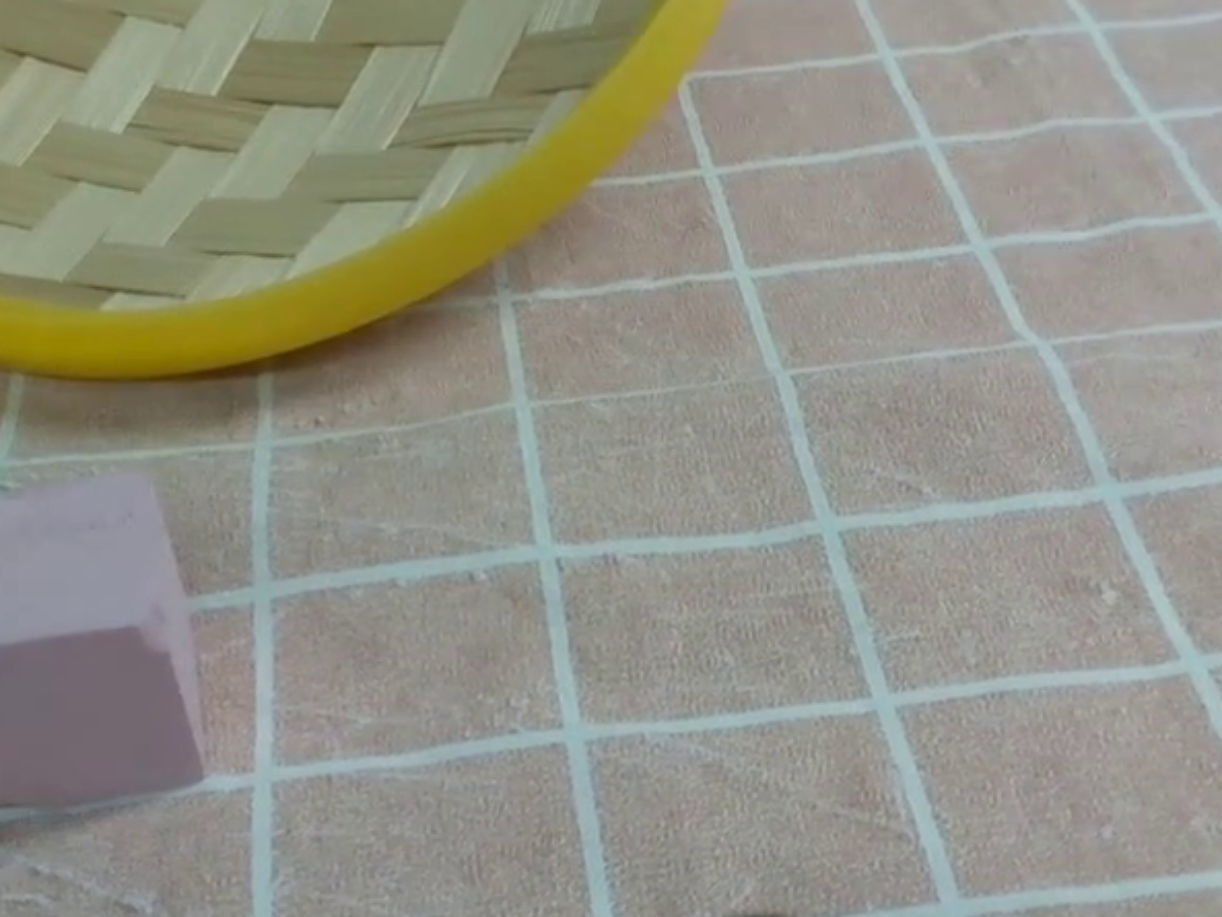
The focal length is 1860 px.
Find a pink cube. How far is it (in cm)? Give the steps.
Location: (54, 594)
Opposite edges: (32, 493), (82, 802)
Span in the image = sqrt((82 - 32)^2 + (802 - 493)^2) = 313 px
Physical span ≈ 4.7 cm
Distance = focal length * physical span / span in the image = 1860 * 4.7 / 313 = 27.9 cm
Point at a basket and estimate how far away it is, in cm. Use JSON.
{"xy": [209, 58], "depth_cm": 42.3}
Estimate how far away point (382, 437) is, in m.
0.342
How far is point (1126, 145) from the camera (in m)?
0.396
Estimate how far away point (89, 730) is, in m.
0.275
